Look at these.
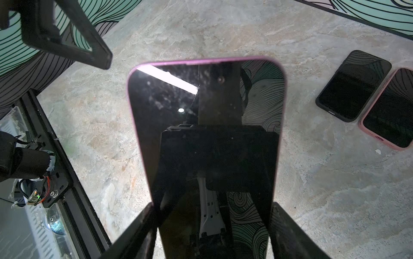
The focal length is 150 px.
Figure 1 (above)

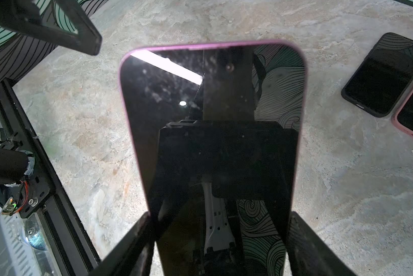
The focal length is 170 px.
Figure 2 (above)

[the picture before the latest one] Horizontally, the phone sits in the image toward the right.
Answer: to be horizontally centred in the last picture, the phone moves left.
